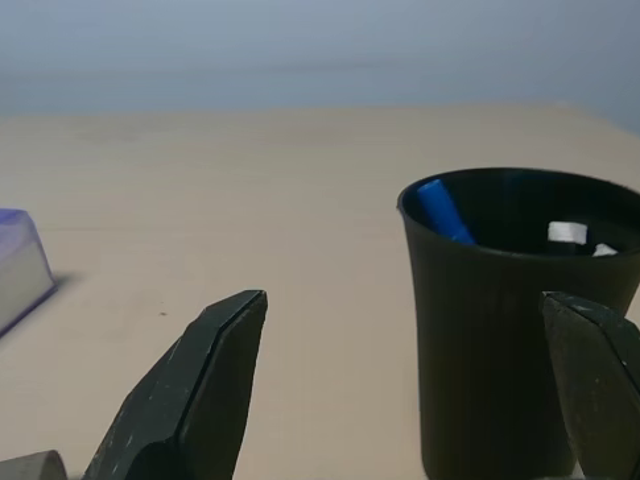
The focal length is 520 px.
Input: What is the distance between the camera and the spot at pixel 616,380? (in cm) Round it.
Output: Estimated at 8 cm.
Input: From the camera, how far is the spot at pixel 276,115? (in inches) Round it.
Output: Maybe 39 in.
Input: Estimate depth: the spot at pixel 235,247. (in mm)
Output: Depth: 426 mm.
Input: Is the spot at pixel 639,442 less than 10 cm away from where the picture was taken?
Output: Yep
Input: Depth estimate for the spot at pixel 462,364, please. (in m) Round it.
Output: It's about 0.16 m away.
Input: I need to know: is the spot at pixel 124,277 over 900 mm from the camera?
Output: Nope
